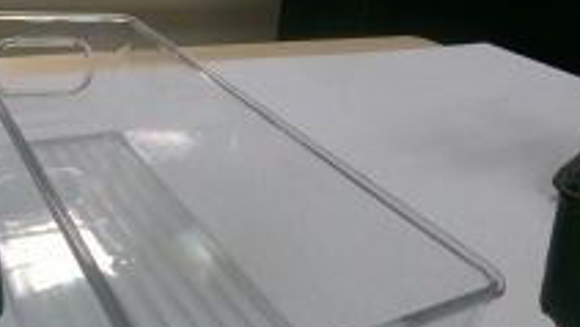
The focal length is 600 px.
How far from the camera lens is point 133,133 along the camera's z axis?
0.338m

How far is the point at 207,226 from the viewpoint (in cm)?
28.0

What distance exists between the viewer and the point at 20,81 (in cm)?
31.6

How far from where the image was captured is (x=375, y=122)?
1.517 ft

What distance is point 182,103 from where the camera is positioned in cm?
28.3

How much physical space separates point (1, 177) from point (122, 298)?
68 mm

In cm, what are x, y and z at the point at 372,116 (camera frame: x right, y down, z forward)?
(6.2, -3.6, 47.4)

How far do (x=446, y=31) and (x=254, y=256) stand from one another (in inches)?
51.50

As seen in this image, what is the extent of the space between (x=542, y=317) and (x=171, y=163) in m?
0.186

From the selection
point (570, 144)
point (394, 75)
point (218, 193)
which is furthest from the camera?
point (394, 75)

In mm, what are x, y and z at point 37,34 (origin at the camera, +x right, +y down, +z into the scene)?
(-134, -69, 302)

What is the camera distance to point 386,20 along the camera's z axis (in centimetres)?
162.0

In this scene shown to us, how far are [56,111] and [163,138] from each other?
0.073m

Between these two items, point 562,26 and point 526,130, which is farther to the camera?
point 562,26

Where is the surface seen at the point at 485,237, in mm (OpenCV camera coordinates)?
(103, 40, 335)

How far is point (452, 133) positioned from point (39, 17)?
1.018 ft

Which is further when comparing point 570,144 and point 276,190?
point 570,144

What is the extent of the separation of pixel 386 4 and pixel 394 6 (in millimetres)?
32

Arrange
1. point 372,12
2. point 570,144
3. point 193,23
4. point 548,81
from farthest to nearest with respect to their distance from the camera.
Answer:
point 193,23
point 372,12
point 548,81
point 570,144

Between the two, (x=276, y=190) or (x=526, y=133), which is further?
(x=526, y=133)

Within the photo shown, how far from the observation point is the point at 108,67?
0.329 meters

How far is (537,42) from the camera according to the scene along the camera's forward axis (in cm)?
125.7

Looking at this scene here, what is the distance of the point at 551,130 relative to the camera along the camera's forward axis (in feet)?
1.694
